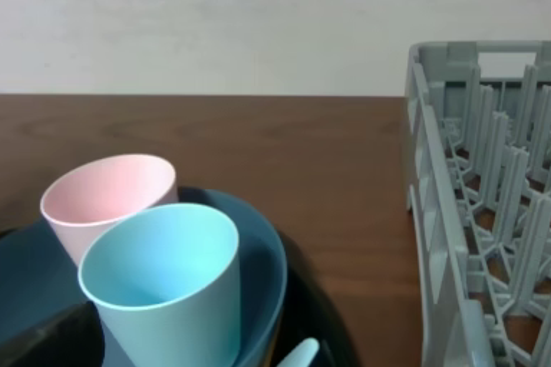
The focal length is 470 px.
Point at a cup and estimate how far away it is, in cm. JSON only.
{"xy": [124, 184], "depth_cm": 29.8}
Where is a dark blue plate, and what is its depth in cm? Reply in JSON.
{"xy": [13, 287], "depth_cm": 28.7}
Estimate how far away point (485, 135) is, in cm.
40.1
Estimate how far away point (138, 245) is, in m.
0.241
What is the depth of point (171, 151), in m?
0.505
